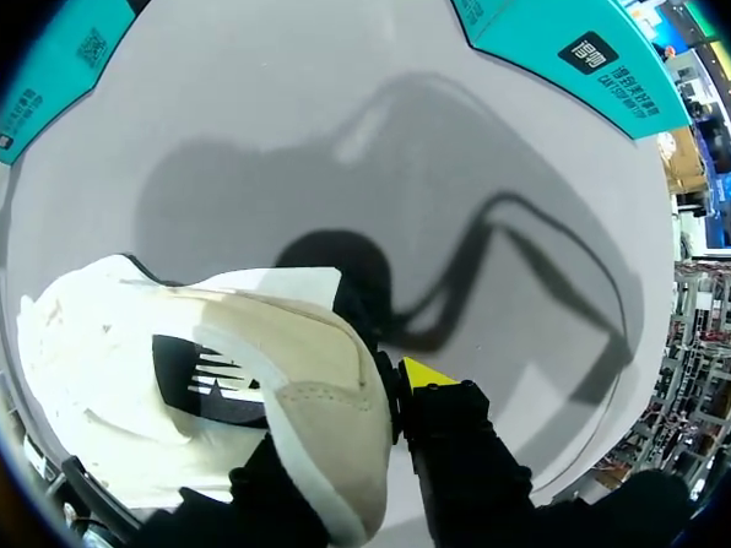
(1) The surface at (569, 266) or the surface at (439, 158), which one's closer?
Solution: The surface at (439, 158)
(2) Along the viewing direction, how far away is the surface at (180, 326), in centimetres?
Solution: Approximately 7.1 cm
(3) What is the true 3D distance from the surface at (319, 166) to the surface at (482, 245), in centimetres?
Solution: Approximately 12.1 cm
(4) The surface at (482, 245) — depth, in centimetres?
Solution: Approximately 16.7 cm
(5) Is the surface at (575, 167) more in the foreground than the surface at (319, 166)? Yes or no?
Solution: No
